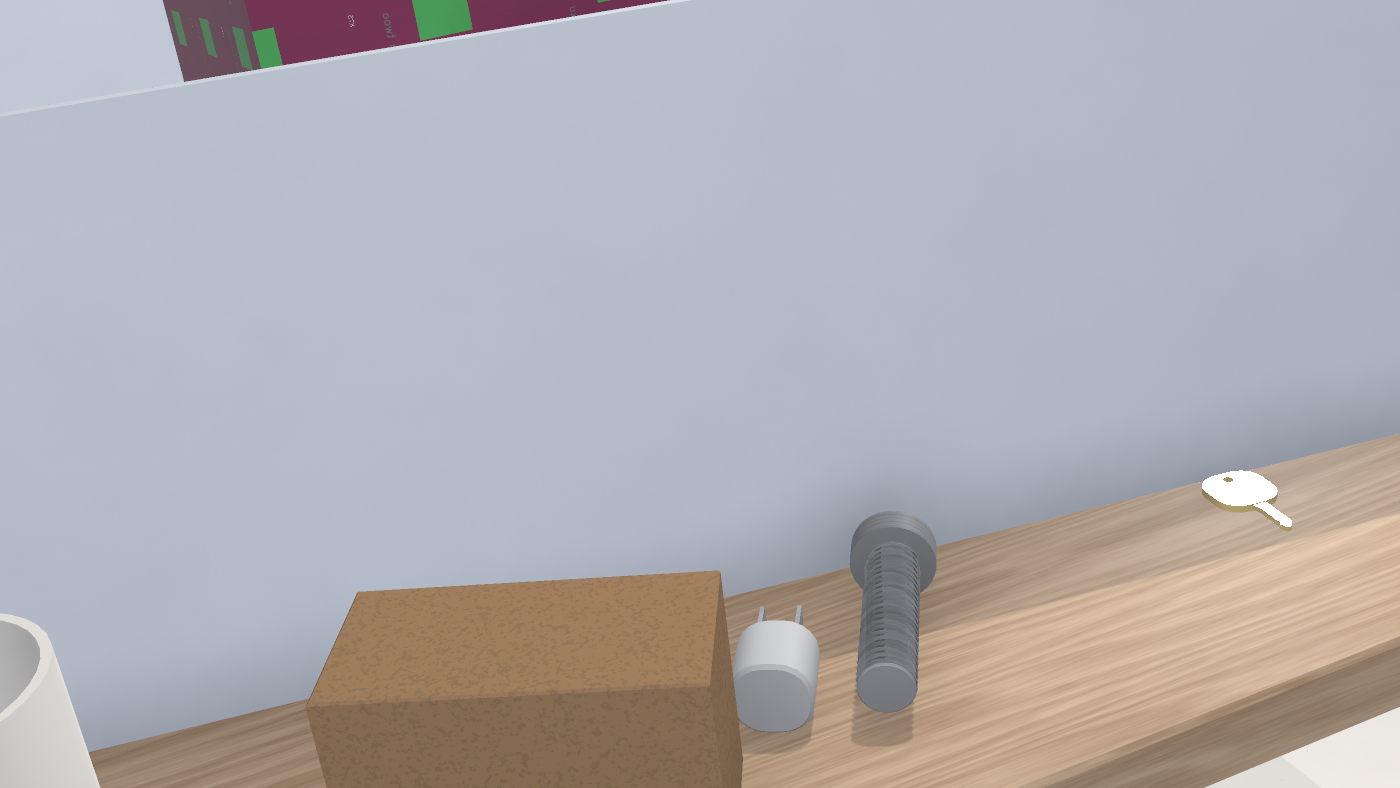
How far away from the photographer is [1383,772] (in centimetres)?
149.6

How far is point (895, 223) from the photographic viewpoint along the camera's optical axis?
0.560 m

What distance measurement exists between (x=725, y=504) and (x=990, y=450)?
10.4cm

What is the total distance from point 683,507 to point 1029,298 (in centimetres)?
14.6

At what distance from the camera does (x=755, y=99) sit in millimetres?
529

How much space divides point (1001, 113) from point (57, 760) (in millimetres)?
356

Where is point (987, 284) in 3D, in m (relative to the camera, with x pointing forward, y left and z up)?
(0.580, -0.103, 0.039)

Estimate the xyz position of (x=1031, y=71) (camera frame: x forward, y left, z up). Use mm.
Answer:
(551, -112, 109)

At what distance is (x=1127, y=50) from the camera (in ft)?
1.829

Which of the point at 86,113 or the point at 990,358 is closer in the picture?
the point at 86,113

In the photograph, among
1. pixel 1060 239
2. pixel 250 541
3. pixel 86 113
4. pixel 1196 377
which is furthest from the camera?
pixel 1196 377

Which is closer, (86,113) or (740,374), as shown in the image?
(86,113)

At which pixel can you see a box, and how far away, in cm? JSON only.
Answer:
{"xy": [532, 687], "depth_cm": 44.2}

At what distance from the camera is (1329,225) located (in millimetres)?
609

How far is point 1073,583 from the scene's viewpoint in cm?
58.7

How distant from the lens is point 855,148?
0.545 metres

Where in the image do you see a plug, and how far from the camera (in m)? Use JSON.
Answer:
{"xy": [776, 674], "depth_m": 0.517}

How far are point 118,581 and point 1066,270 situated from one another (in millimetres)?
345

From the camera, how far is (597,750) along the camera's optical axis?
0.447 meters
